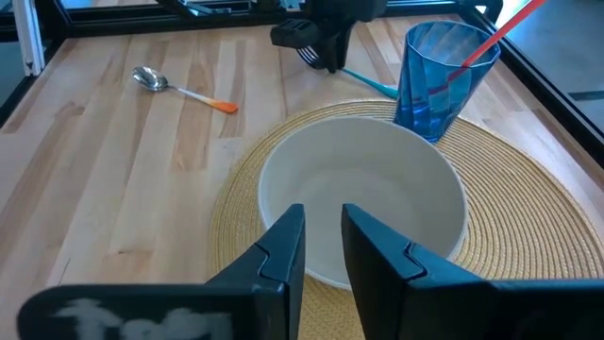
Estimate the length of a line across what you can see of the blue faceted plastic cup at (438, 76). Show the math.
Real size ≈ 8.2 cm
Endpoints: (404, 52), (469, 98)
Apparent size = √((469 − 404)² + (98 − 52)²) = 80 px
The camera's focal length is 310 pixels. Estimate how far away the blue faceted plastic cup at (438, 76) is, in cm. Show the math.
Depth = focal length × real size ÷ apparent size = 310 × 8.2 ÷ 80 = 31.8 cm
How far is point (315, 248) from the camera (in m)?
0.286
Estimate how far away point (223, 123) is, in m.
0.398
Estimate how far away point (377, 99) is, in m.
0.421
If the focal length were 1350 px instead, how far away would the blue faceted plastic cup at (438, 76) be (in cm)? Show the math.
Depth = focal length × real size ÷ apparent size = 1350 × 8.2 ÷ 80 = 138.4 cm
